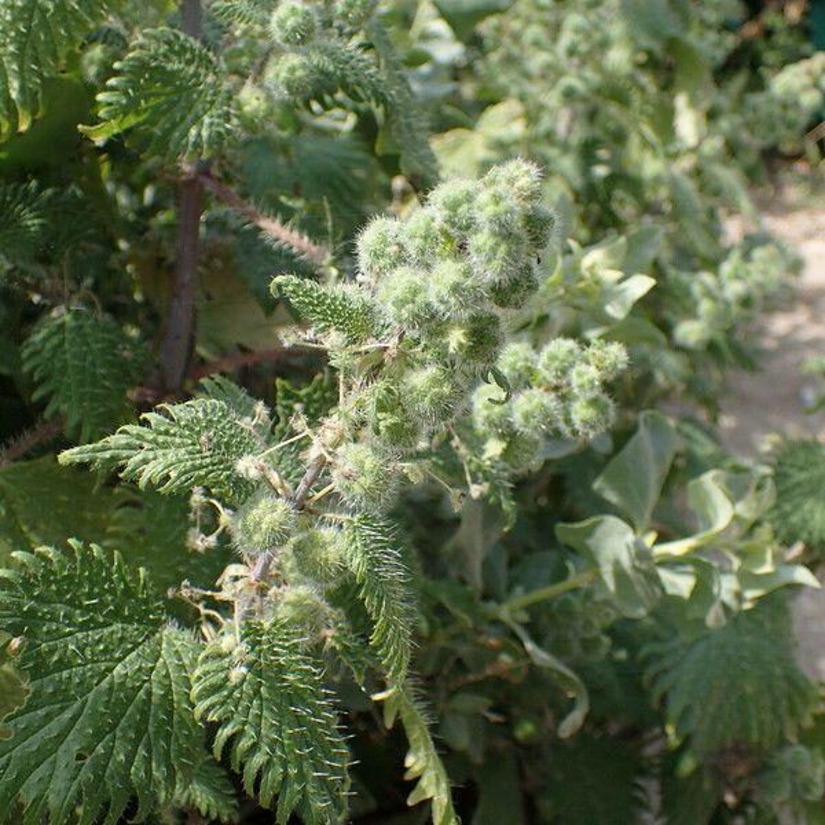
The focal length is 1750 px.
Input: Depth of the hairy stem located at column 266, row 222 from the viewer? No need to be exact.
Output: 298 millimeters
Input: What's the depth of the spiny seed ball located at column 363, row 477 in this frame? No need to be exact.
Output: 244 millimeters
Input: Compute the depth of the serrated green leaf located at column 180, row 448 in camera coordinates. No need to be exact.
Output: 251 millimeters
